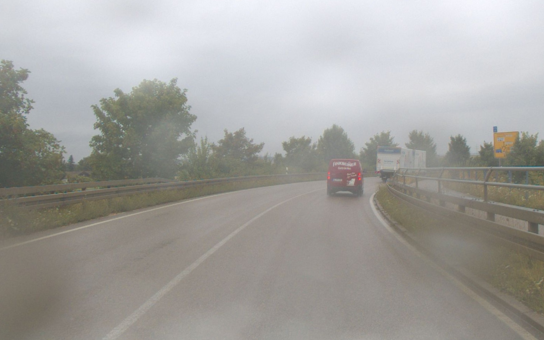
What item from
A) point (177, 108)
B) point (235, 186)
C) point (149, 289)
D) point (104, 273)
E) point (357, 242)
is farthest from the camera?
point (235, 186)

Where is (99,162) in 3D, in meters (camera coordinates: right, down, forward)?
(-9.12, -0.38, 32.15)

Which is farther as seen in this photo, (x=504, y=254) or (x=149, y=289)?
(x=504, y=254)

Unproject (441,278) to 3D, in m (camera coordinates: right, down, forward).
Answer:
(2.41, 1.47, 8.44)

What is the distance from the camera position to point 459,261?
940 centimetres

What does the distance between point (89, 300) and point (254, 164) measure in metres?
44.0

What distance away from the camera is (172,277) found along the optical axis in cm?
817

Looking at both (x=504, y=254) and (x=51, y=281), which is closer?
(x=51, y=281)

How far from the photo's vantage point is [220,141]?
51.7m

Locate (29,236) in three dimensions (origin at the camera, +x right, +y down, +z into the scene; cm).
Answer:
(-493, 129, 1245)

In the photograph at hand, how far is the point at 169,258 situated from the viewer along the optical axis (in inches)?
388

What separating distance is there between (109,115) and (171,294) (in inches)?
1058

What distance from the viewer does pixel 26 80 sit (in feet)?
62.3

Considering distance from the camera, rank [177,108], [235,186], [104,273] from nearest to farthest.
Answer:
1. [104,273]
2. [177,108]
3. [235,186]

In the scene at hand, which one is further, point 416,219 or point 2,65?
point 2,65

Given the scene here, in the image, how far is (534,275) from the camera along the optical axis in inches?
289

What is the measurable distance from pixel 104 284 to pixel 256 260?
9.00 feet

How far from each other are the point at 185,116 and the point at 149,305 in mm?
27077

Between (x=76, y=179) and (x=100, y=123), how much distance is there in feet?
45.3

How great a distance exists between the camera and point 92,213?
16334 millimetres

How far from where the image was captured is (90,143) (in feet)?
106

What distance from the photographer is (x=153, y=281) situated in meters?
8.01

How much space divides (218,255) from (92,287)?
3058 mm
